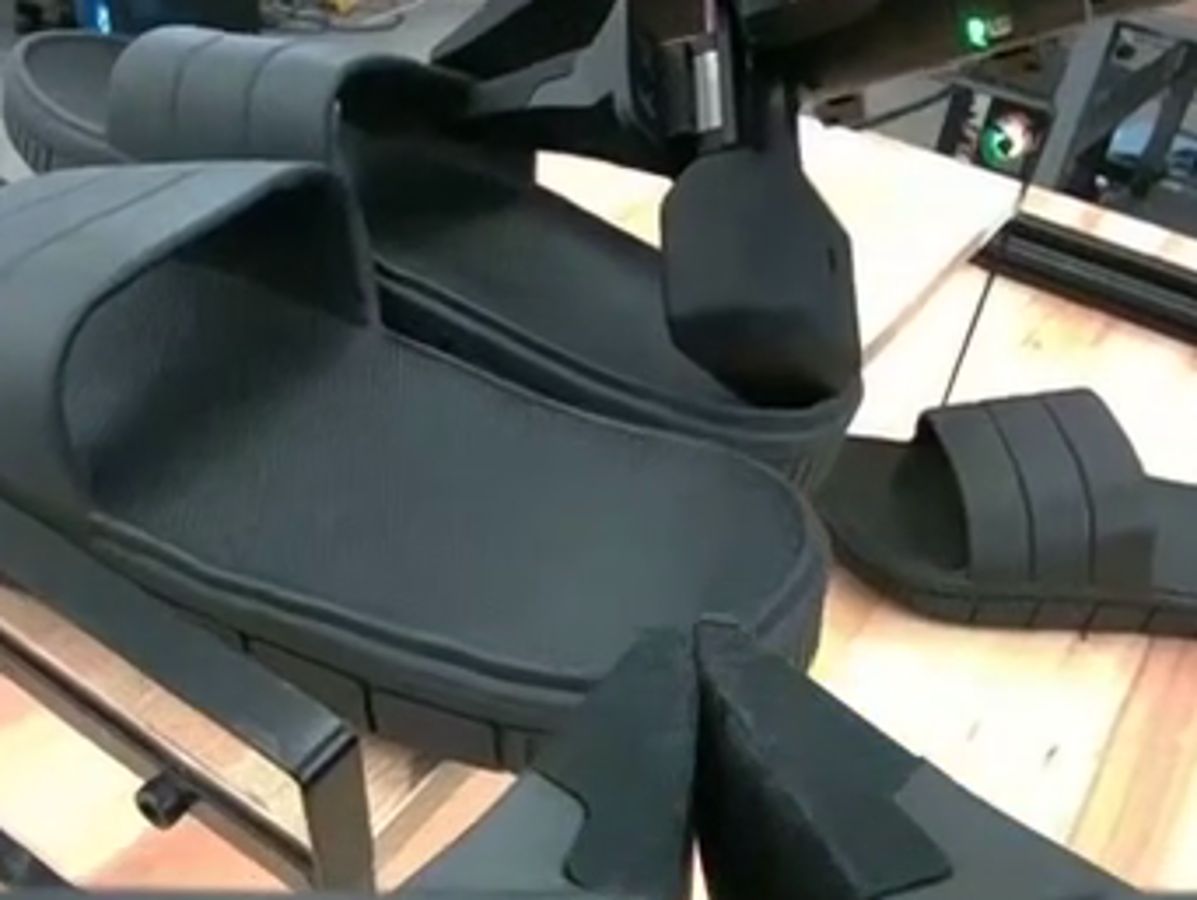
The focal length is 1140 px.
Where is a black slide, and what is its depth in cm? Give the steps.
Pixel: (1002, 520)
Endpoints: (1102, 629), (1115, 419)
Apparent size = √((1115 − 1102)² + (629 − 419)²) = 210 px
Physical size ≈ 8.8 cm
Depth = focal length × physical size / apparent size = 1140 × 8.8 / 210 = 47.8 cm
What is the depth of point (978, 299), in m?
0.732
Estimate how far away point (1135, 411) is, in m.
0.637
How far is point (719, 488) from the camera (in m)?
0.224
